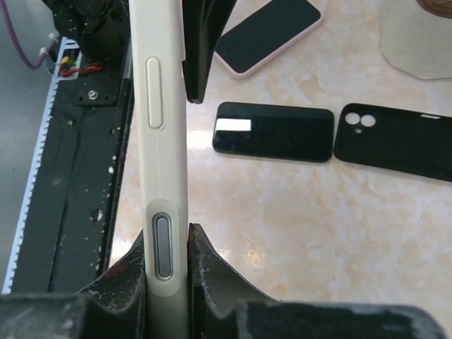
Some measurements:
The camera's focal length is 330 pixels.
Question: How far back from the lens is the phone @ 264,131?
Answer: The phone @ 264,131 sits about 42.6cm away.

Question: Find the distance between the black case @ 420,144 and the camera.
Answer: Close to 38.5cm.

